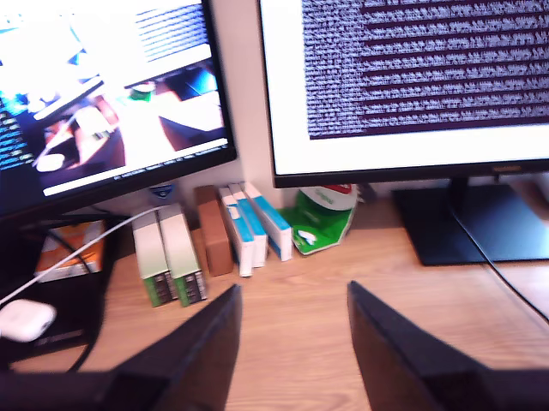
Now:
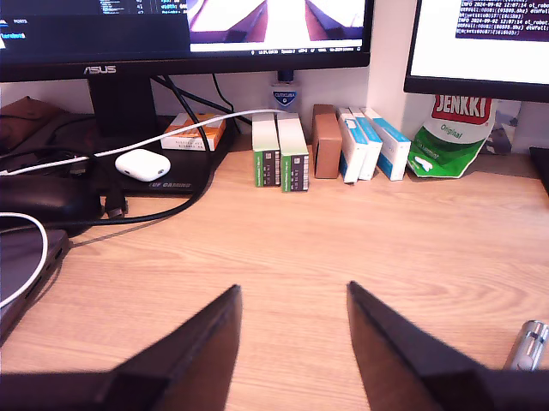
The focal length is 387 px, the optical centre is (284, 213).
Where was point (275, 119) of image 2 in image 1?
[158, 220]
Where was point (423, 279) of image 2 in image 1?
[327, 389]
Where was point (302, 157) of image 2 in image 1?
[193, 274]
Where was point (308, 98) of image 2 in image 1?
[186, 182]
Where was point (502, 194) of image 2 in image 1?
[377, 256]
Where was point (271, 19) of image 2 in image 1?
[126, 143]
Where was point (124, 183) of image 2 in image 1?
[7, 350]
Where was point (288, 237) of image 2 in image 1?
hidden
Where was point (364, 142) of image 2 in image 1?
[250, 238]
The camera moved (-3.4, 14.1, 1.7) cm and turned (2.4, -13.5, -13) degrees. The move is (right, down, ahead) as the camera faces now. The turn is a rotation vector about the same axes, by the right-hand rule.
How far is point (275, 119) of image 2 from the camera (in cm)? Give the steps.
Same point in image 1: (158, 220)
Lens distortion: small
Without the rotation = (158, 220) rotated by (-2.4, 13.5, 13) degrees = (252, 218)
Parallax in y = 218 - 119 = 99 px
Pixels from centre = 218 - 213 = 5 px
Depth = (focal length * move down - pixels from centre * move ahead) / parallax = (387 * 14.1 - 5 * 1.7) / 99 = (5456.7 - 8.5) / 99 = 5448.2 / 99 = 55.0 cm
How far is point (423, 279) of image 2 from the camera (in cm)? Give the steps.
Same point in image 1: (327, 389)
Lens distortion: small
Without the rotation = (327, 389) rotated by (-2.4, 13.5, 13) degrees = (378, 433)
Parallax in y = 433 - 279 = 154 px
Pixels from centre = 433 - 213 = 220 px
Depth = (focal length * move down - pixels from centre * move ahead) / parallax = (387 * 14.1 - 220 * 1.7) / 154 = (5456.7 - 374) / 154 = 5082.7 / 154 = 33.0 cm
